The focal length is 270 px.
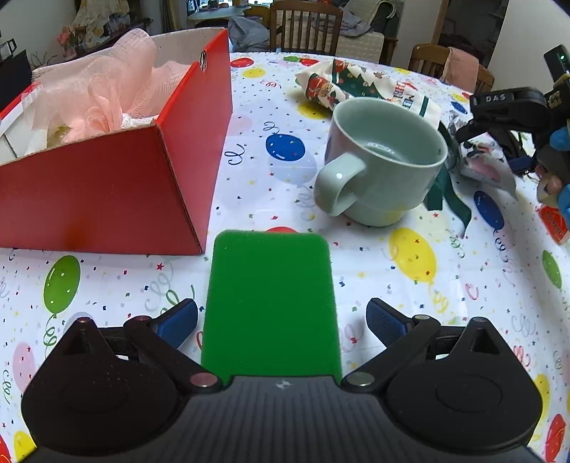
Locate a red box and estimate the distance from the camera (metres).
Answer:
[107, 192], 0.123 metres

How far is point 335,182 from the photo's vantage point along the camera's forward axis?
0.475ft

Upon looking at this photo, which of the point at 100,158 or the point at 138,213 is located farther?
the point at 138,213

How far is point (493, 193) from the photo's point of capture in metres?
0.249

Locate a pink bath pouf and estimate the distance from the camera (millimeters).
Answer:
[107,96], 136 millimeters

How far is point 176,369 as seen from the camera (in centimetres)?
6.3

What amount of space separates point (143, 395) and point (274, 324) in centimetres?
8.1

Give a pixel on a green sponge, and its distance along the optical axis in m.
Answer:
(271,303), 0.132 m

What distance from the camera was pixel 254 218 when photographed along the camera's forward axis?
20.7 cm

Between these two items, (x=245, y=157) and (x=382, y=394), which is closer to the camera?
(x=382, y=394)

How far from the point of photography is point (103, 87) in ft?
0.441

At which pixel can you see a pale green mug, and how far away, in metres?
(381, 171), 0.148 metres

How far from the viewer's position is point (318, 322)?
127mm

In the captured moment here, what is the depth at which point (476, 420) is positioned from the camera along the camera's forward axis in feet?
0.118

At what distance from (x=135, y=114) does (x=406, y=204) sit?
202 millimetres

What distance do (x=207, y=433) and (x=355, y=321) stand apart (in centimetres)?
13.7

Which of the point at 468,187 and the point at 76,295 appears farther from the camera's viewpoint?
the point at 468,187

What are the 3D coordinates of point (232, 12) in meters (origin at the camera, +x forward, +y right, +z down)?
(2.319, -0.602, -2.712)

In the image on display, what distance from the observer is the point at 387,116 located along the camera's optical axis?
0.195m

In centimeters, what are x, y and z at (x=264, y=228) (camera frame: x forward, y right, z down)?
(20.2, -1.3, -0.7)

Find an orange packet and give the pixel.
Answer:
[554, 224]

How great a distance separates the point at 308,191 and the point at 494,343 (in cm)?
18.6
